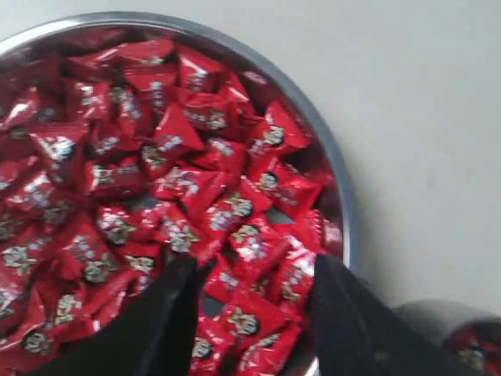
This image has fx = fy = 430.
the candies @ column 156, row 181 forward offset from the gripper tips along the gripper's axis:
0.125 m
jaw tips to the cup @ column 469, row 341 forward along the approach axis:
0.051 m
hand lateral shift for the cup @ column 469, row 341:
0.094 m to the right
end effector lateral offset to the candies @ column 156, row 181:
0.056 m to the left
EE-frame vertical error the cup @ column 469, row 341:
0.066 m down
